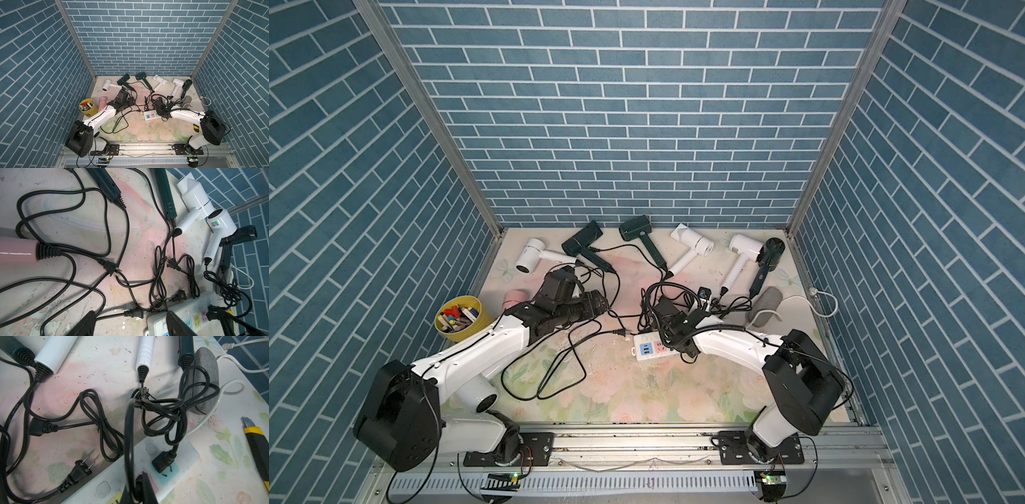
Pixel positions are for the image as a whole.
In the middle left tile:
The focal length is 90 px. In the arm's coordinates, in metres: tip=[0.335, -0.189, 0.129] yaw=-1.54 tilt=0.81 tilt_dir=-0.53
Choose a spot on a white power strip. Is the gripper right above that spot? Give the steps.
White power strip: pixel (158, 320)
Where the gripper would land: (104, 294)
Error right in the picture ≈ 0.116 m
Error up in the picture ≈ -0.059 m
Picture right, in the arm's axes = (cos(yaw), sin(yaw)) = (cos(-1.54), sin(-1.54)) = (0.031, -1.000)
Picture up, in the arm's axes = (-sin(yaw), cos(yaw)) = (1.000, 0.031)
Move = error right × picture right + error up × picture up = 0.116 × (0.031, -1.000) + (-0.059) × (1.000, 0.031) = (-0.055, -0.118) m
New position = tip + move = (0.335, -0.189) + (-0.055, -0.118) = (0.280, -0.307) m
Length of the move = √((-0.055)² + (-0.118)²) = 0.130 m
Lined up (within 0.02 m)? 0.130 ≥ 0.02, so no
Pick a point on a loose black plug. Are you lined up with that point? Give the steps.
Loose black plug: pixel (135, 312)
Where the gripper would land: (104, 294)
Error right in the picture ≈ 0.062 m
Error up in the picture ≈ -0.037 m
Picture right, in the arm's axes = (cos(yaw), sin(yaw)) = (cos(-1.54), sin(-1.54)) = (0.031, -1.000)
Picture up, in the arm's axes = (-sin(yaw), cos(yaw)) = (1.000, 0.031)
Move = error right × picture right + error up × picture up = 0.062 × (0.031, -1.000) + (-0.037) × (1.000, 0.031) = (-0.035, -0.063) m
New position = tip + move = (0.335, -0.189) + (-0.035, -0.063) = (0.300, -0.252) m
Length of the move = √((-0.035)² + (-0.063)²) = 0.072 m
Lined up (within 0.02 m)? 0.072 ≥ 0.02, so no
